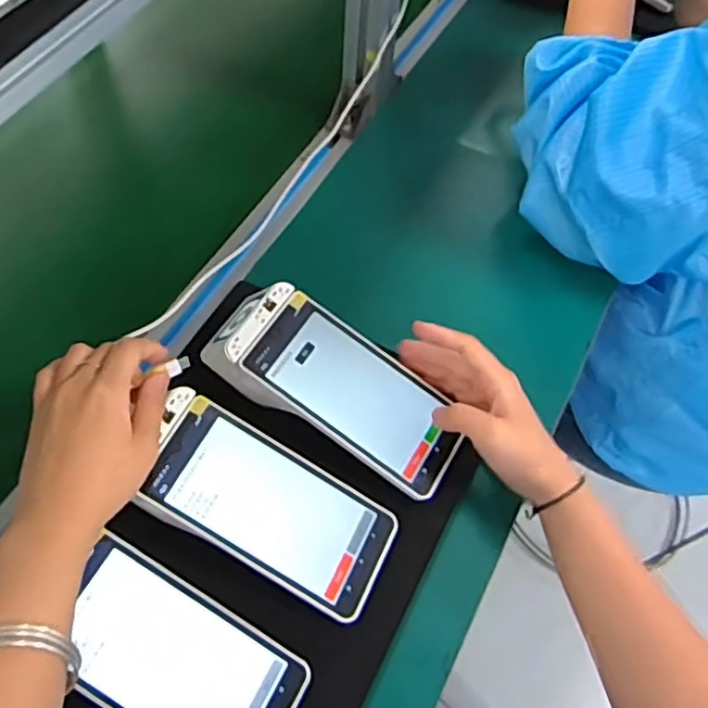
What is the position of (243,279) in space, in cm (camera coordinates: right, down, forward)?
(-10.2, -6.9, 58.6)

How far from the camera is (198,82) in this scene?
2.635 feet

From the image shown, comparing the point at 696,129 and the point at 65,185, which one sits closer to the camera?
the point at 696,129

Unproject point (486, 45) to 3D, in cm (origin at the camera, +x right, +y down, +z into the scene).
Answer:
(15.7, -37.1, 78.5)

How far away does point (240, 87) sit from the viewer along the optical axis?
785mm

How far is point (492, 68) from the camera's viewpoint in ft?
2.548

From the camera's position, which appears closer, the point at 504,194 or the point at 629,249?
the point at 629,249

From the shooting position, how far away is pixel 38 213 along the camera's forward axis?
67.2 centimetres

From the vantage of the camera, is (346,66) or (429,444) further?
(346,66)

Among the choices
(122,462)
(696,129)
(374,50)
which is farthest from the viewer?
(374,50)

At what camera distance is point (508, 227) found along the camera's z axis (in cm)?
65.7

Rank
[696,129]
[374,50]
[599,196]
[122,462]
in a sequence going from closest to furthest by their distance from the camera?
1. [122,462]
2. [696,129]
3. [599,196]
4. [374,50]

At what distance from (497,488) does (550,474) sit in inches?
2.61

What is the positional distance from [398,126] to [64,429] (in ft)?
1.697

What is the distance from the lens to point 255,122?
0.752 metres

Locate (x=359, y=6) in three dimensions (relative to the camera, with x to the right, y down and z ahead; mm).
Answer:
(4, -330, 608)

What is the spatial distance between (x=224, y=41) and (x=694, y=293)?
63.0 centimetres

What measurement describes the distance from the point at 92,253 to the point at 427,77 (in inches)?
16.85

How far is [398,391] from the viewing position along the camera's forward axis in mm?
499

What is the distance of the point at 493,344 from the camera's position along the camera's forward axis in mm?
588

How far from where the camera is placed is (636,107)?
508mm

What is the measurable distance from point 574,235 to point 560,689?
481 mm

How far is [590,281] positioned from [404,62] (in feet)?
1.157
